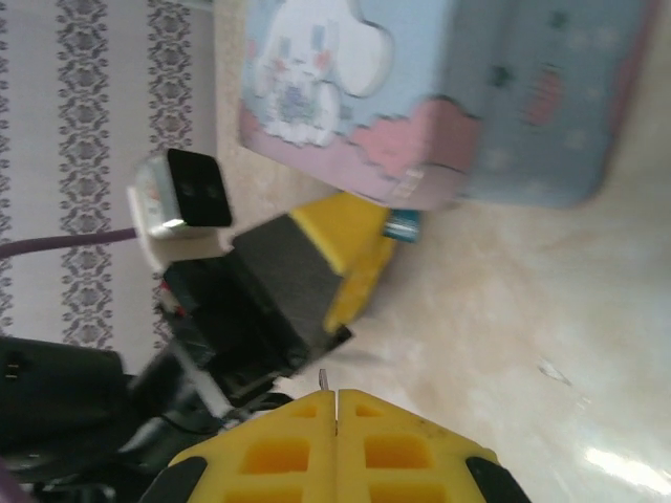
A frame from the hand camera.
Query: i need the depth for the spot at pixel <289, 248>
I need it in mm.
Result: 170 millimeters
Query: What depth would a depth sensor at the camera report for the padlock at <402, 223>? I need it in mm.
Result: 175 millimeters
Query: Which is at a greater distance from the camera, the spot at pixel <346, 134> or the spot at pixel <485, 104>?
Result: The spot at pixel <346, 134>
Query: Would you say the spot at pixel <4, 400> or the spot at pixel <316, 469> is farther from the camera?
Result: The spot at pixel <4, 400>
Query: What is the depth value of the spot at pixel <446, 345>? I need it in mm.
Result: 198 millimeters
